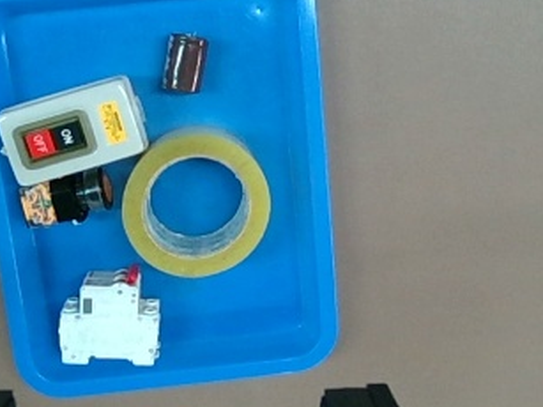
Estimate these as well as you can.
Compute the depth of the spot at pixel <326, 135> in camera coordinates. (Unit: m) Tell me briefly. Looking through the camera, the spot at pixel <326, 135> is about 0.560 m away.
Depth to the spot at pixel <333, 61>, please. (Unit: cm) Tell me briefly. The range from the camera to the spot at pixel <333, 61> is 54.5 cm.
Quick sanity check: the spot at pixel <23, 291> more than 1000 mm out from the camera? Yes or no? no
